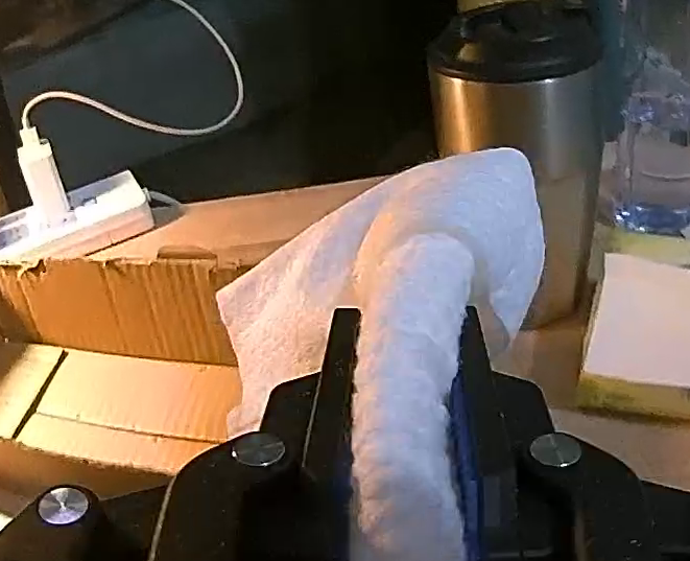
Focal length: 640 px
Can you estimate how far the surface at (534, 101) is from the surface at (39, 308)? -> ~12.4 in
Find the distance between the surface at (261, 293) and the camera. -> The camera is 6.4 in from the surface at (261, 293).
How much more distant from the viewpoint is the surface at (359, 62) than the surface at (597, 353)? -> I'd say 27.6 in.
dist the surface at (365, 119) to the surface at (261, 293)? -> Just about 35.5 in.
Quick one: how much further out is the surface at (39, 308) than the surface at (534, 101)? -> Approximately 4.3 in.
